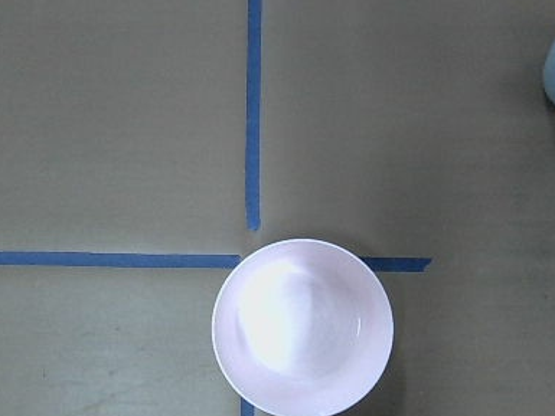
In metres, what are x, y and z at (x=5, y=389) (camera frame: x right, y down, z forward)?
(-0.201, 0.134, 0.484)

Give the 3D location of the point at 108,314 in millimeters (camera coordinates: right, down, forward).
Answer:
(-124, 78, 485)

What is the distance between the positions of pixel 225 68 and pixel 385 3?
0.406 feet

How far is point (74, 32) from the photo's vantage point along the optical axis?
494 mm

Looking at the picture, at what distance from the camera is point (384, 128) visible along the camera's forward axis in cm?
48.6

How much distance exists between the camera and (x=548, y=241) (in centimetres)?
47.9

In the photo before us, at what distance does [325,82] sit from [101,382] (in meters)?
0.27

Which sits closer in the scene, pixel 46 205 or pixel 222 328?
pixel 222 328

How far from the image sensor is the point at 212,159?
48.8cm

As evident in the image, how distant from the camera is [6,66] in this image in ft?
1.62

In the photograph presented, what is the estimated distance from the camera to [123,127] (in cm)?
49.1

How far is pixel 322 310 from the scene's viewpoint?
18.76 inches

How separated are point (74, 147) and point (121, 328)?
0.14 metres

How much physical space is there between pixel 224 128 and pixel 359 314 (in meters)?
0.17

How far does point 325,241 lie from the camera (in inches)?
19.04

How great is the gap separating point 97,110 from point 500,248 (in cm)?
30.9

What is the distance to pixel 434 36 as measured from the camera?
19.19 inches

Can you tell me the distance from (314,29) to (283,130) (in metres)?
0.08

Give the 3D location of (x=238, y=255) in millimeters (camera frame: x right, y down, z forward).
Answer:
(-28, 35, 484)
